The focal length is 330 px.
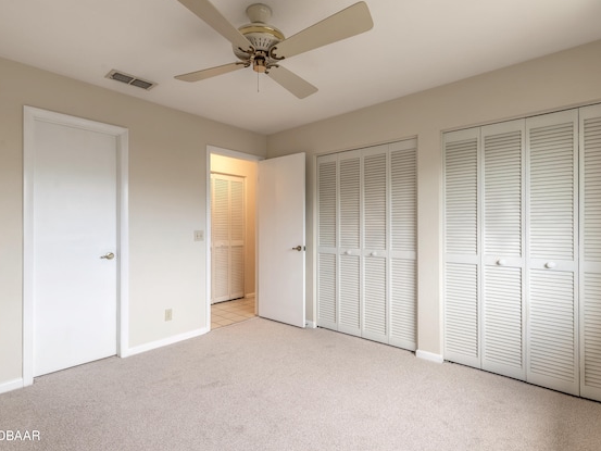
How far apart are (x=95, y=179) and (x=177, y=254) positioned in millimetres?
1004

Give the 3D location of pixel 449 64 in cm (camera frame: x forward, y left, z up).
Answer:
(240, -110, 119)

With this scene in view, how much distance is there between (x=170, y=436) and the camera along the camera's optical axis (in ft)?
5.97

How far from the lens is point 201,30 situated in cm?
197

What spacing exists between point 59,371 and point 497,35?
399 centimetres

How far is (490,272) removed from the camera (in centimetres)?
257

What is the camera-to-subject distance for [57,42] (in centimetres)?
211

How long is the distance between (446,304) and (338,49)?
7.23ft

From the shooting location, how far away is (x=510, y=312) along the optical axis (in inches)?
97.6

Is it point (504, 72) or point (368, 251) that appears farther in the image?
point (368, 251)

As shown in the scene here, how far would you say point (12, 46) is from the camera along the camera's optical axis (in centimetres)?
215

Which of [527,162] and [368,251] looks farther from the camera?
[368,251]

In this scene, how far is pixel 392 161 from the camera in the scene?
10.3ft

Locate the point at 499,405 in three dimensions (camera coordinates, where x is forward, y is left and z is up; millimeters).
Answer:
(2113, -1290, -1170)

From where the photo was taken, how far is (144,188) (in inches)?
120

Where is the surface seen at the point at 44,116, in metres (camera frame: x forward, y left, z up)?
(2.49, 1.96, 0.83)

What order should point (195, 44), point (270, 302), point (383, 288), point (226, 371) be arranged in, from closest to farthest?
point (195, 44) < point (226, 371) < point (383, 288) < point (270, 302)

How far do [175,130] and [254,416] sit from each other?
8.78ft

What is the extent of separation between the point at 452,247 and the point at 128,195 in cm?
288

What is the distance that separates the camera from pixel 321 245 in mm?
3719

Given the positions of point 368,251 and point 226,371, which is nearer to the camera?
point 226,371

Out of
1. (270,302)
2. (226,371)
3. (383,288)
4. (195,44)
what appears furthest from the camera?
(270,302)

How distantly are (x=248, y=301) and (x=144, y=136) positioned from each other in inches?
114
